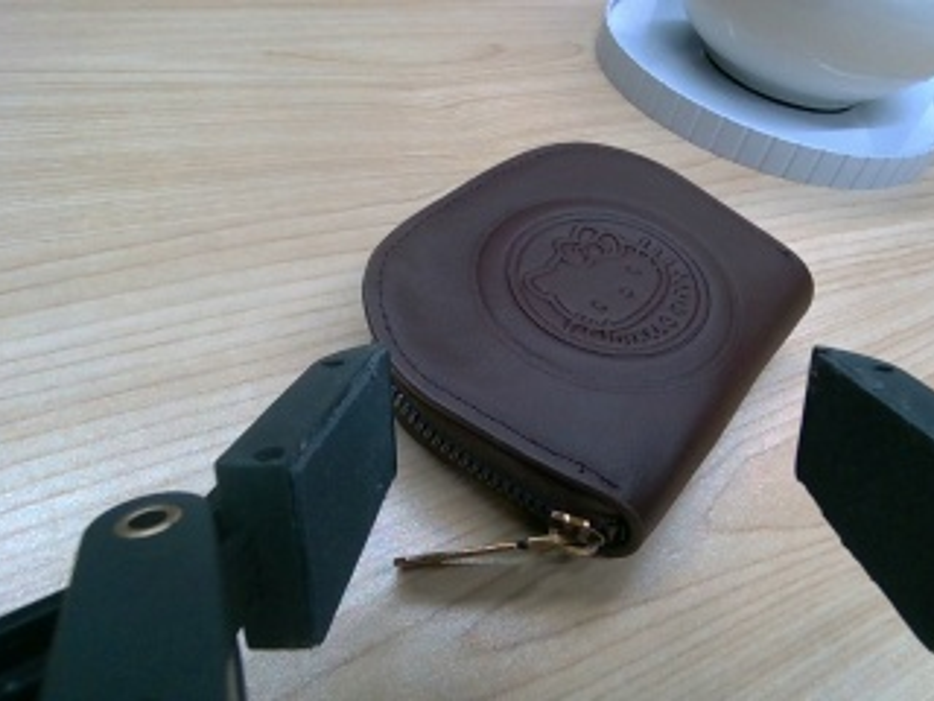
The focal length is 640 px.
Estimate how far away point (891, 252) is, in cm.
23.5
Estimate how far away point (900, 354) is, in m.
0.197
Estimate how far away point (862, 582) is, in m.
0.143
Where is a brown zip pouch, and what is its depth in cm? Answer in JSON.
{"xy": [585, 305], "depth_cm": 14.5}
